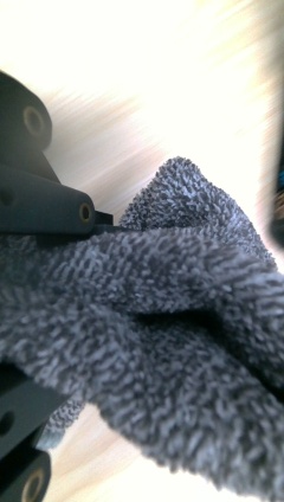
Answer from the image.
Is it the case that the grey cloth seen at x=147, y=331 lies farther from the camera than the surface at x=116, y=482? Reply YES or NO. NO
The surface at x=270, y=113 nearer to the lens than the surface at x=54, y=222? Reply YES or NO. NO
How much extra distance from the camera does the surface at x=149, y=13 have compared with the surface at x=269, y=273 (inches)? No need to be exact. 3
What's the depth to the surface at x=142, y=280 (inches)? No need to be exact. 3
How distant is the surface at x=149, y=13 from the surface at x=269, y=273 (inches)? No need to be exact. 7
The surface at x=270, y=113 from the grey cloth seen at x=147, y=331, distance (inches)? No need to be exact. 7
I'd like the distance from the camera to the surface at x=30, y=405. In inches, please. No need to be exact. 2
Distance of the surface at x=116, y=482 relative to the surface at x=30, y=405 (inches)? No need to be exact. 5
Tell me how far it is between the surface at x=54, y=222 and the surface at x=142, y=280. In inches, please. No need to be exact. 1
